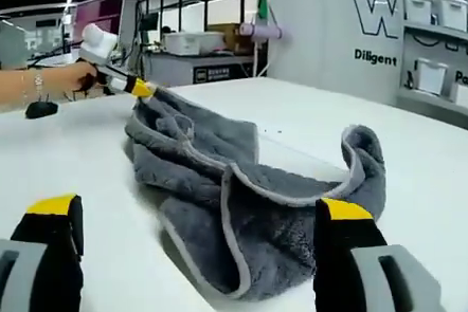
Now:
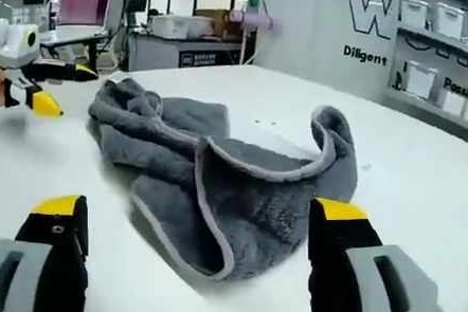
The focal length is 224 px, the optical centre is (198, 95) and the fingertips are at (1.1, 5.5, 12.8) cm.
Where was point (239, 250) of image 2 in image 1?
[257, 271]
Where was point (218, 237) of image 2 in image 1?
[238, 259]
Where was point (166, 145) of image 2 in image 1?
[195, 169]
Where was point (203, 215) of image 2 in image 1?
[226, 237]
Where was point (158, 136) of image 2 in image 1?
[188, 160]
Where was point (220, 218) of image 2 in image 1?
[242, 240]
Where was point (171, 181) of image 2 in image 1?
[198, 204]
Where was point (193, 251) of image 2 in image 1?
[214, 271]
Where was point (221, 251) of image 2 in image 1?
[239, 272]
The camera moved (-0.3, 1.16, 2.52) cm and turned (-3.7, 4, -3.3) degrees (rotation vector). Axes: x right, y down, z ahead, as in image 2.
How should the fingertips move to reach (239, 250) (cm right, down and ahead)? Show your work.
Same point in image 1: (257, 271)
Lens distortion: too large to triangulate
Depth ≈ 13.4 cm
Right of the camera ≈ 3.0 cm
Down from the camera ≈ 11.3 cm
From the fingertips = (right, down, depth) − fingertips = (3.0, 11.3, 13.4) − (1.1, 5.5, 12.8) = (1.9, 5.8, 0.6) cm
Between the fingers? no
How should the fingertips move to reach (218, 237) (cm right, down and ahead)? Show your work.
Same point in image 1: (238, 259)
Lens distortion: too large to triangulate
Depth ≈ 13.9 cm
Right of the camera ≈ 1.4 cm
Down from the camera ≈ 10.3 cm
From the fingertips = (right, down, depth) − fingertips = (1.4, 10.3, 13.9) − (1.1, 5.5, 12.8) = (0.3, 4.8, 1.1) cm
Between the fingers? no
